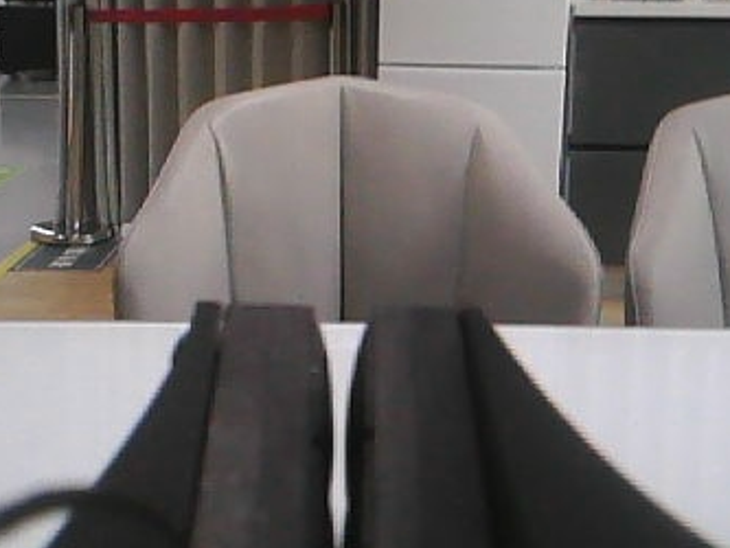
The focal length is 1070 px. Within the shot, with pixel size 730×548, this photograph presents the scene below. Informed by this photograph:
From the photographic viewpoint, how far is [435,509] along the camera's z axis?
86mm

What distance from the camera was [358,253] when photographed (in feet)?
3.93

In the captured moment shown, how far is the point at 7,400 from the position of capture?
0.75 metres

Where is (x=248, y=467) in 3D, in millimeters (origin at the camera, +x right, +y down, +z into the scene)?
(-9, 15, 88)

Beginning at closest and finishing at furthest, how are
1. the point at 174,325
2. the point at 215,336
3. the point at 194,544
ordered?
1. the point at 194,544
2. the point at 215,336
3. the point at 174,325

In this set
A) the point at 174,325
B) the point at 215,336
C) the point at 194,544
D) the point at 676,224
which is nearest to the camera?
the point at 194,544

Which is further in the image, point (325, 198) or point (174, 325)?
point (325, 198)

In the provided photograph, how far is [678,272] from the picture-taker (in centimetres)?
114.1

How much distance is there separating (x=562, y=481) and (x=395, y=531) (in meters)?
0.01

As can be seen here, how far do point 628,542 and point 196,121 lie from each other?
1142 mm

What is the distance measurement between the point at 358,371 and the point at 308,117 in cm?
110.3

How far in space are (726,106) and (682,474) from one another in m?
0.69

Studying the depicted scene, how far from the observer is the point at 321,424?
0.09 meters

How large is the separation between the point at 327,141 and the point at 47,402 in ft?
1.77

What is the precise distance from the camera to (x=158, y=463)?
8.6 cm

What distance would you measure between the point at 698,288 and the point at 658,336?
29.3cm

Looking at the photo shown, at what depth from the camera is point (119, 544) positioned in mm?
77

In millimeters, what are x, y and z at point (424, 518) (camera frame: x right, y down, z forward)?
(4, 18, 85)

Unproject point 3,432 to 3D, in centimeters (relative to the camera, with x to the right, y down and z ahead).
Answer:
(-23.0, 10.0, 70.2)

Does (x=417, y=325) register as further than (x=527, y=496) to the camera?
Yes

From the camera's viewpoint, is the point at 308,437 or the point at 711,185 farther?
the point at 711,185

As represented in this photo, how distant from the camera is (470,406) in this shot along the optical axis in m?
0.10

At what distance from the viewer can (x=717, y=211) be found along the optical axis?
3.906 feet
